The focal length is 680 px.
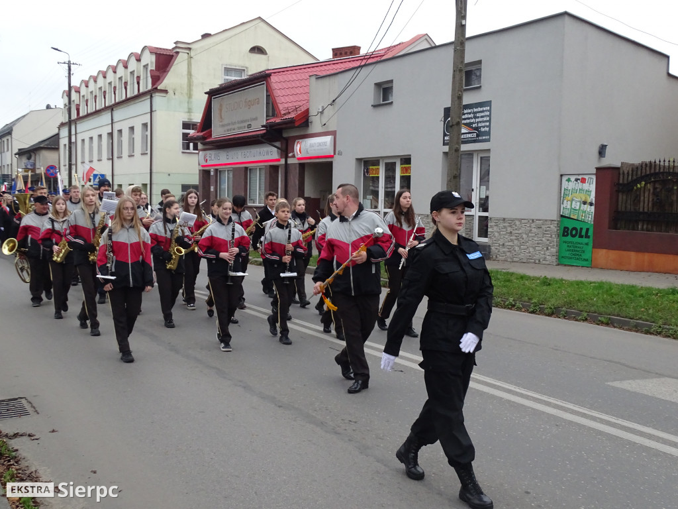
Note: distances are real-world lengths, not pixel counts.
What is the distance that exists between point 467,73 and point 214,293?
12500 mm

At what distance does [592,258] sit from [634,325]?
6.02 meters

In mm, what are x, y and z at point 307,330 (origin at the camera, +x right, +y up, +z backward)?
(-434, -1047, -9344)

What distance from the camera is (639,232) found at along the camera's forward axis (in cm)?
1458

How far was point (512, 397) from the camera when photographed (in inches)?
243

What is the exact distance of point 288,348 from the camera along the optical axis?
8.25 m

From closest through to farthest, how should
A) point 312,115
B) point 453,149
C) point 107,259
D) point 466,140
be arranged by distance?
point 107,259
point 453,149
point 466,140
point 312,115

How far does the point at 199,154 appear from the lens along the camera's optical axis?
33406mm

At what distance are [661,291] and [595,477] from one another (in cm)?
808

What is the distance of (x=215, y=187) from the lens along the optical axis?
32.6 meters

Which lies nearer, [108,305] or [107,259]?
[107,259]

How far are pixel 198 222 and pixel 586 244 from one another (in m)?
9.40

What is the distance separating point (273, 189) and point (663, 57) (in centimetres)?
1473

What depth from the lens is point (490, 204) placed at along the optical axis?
17.7 metres

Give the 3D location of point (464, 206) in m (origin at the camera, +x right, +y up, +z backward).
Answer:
(0.76, 0.29, -4.12)

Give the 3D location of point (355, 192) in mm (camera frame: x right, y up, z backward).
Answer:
(164, 602, -6578)

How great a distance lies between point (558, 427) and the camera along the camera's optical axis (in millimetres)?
5359

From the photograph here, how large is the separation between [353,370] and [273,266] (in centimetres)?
260

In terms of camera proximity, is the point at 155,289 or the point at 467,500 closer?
the point at 467,500

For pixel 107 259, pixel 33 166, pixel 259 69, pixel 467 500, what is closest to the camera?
pixel 467 500

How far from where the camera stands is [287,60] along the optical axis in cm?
4103

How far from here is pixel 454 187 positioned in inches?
549

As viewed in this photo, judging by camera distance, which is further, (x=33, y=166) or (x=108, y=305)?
(x=33, y=166)
